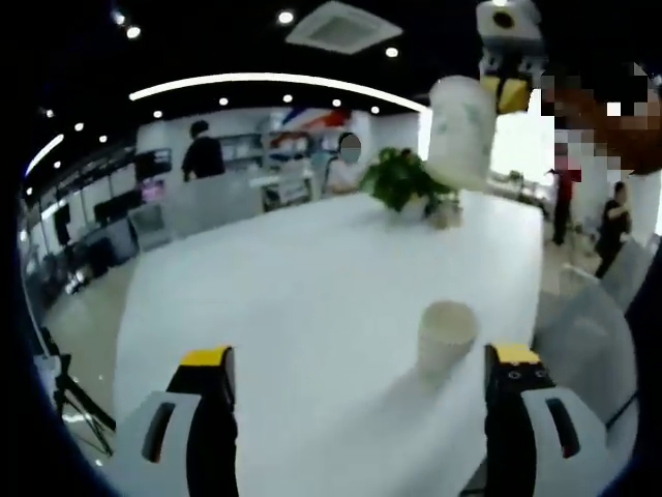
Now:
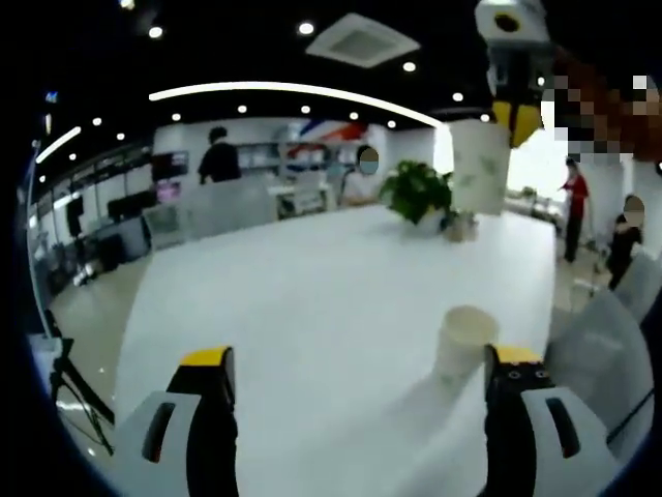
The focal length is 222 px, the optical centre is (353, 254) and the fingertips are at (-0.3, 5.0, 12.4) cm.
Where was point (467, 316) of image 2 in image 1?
[447, 313]
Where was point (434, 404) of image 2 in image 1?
[419, 399]
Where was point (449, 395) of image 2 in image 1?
[432, 389]
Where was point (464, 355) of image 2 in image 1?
[444, 352]
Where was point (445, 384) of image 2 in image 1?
[428, 379]
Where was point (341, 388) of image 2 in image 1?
[329, 385]
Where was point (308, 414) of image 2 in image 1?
[299, 412]
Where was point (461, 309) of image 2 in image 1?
[442, 305]
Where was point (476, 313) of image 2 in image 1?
[457, 308]
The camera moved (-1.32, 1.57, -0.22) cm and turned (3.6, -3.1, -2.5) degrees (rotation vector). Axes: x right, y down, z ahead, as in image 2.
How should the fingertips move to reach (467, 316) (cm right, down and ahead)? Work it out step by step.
Same point in image 1: (447, 313)
Lens distortion: too large to triangulate
Depth by eye ~ 23.9 cm
Right of the camera ~ 13.9 cm
Down from the camera ~ 7.5 cm
From the fingertips = (right, down, depth) - fingertips = (13.9, 7.5, 23.9) - (-0.3, 5.0, 12.4) = (14.2, 2.5, 11.5) cm
Between the fingers? no
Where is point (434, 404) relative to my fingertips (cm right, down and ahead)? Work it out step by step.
Same point in image 1: (419, 399)
Lens distortion: too large to triangulate
Depth by eye ~ 22.4 cm
Right of the camera ~ 10.5 cm
Down from the camera ~ 19.3 cm
From the fingertips = (right, down, depth) - fingertips = (10.5, 19.3, 22.4) - (-0.3, 5.0, 12.4) = (10.8, 14.3, 10.0) cm
Between the fingers? no
